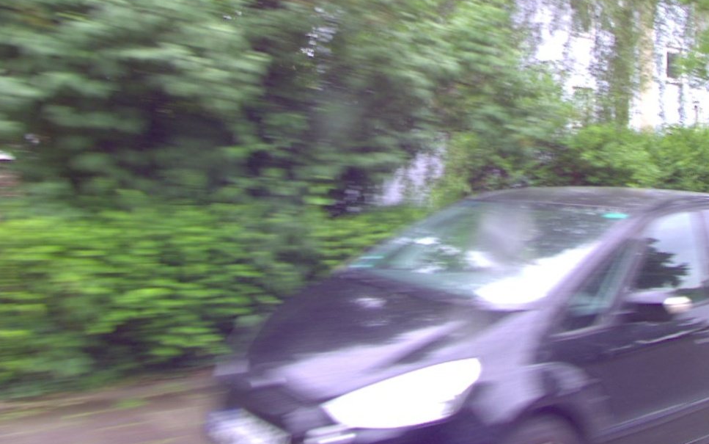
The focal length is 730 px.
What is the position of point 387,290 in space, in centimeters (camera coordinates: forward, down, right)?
(368, 33, 17)

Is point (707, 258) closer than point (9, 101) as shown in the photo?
Yes

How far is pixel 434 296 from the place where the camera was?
142 inches

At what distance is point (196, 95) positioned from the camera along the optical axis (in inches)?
209

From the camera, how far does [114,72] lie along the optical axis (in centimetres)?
651

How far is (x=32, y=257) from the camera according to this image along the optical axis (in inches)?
203

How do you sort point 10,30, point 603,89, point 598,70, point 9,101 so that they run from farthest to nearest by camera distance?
point 598,70
point 603,89
point 10,30
point 9,101

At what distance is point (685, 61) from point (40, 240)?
27.0 feet

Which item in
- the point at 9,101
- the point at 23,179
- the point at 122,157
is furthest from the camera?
the point at 23,179

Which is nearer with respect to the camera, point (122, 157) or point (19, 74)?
point (19, 74)

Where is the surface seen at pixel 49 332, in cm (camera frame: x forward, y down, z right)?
(551, 78, -223)

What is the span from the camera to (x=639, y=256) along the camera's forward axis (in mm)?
3594

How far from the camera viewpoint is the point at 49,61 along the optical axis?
5752mm

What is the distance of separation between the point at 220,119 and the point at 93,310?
6.10ft

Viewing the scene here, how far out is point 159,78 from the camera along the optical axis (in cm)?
537

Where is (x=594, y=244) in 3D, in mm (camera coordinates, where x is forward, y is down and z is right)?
(3438, 102, 1162)

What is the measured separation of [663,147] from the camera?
41.1 ft

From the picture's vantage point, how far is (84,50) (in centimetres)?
541

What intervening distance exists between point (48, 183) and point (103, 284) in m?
0.85

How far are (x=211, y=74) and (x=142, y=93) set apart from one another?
5.04ft

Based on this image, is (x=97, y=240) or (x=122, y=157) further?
(x=122, y=157)

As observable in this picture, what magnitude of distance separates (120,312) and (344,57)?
310 centimetres

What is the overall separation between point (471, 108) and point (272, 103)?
6.68 ft
